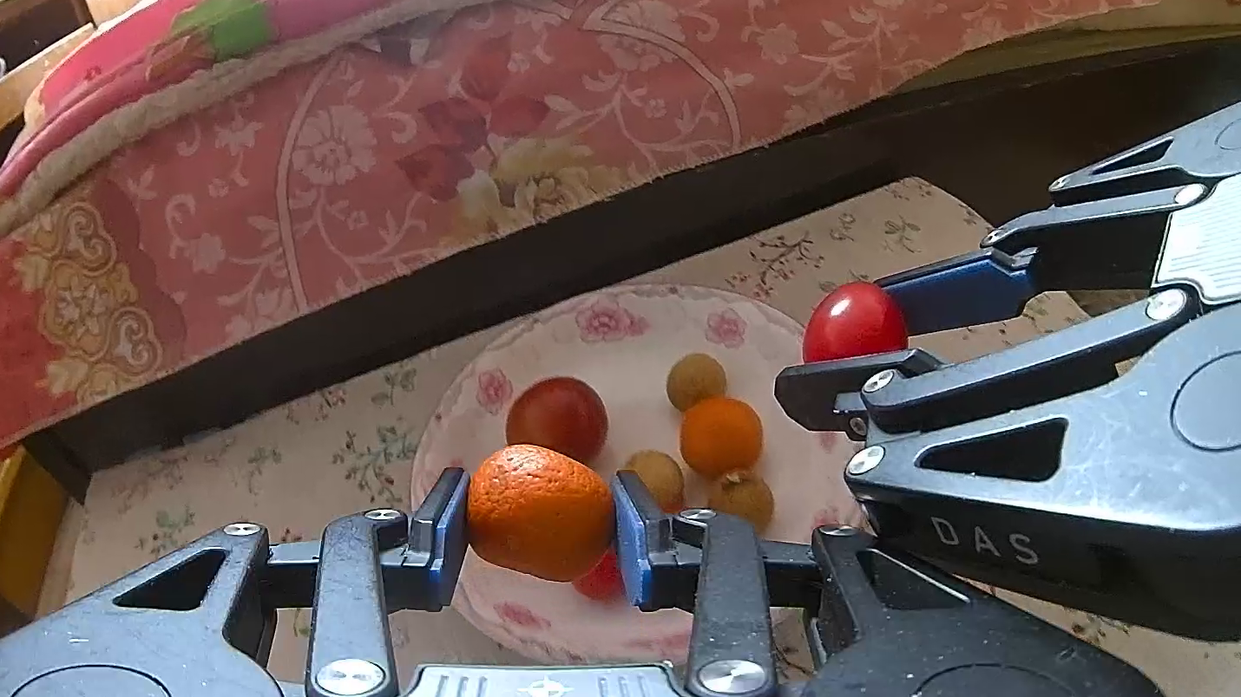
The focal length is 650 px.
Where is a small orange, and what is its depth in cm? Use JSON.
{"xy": [539, 515], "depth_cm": 13.0}
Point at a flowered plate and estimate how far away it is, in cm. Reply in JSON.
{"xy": [621, 339], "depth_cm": 31.0}
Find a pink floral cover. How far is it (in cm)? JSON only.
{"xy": [428, 140], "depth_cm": 30.8}
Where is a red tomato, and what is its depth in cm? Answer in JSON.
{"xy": [857, 319], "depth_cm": 15.5}
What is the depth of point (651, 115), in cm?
32.2
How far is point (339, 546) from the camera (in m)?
0.093
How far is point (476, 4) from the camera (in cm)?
29.0
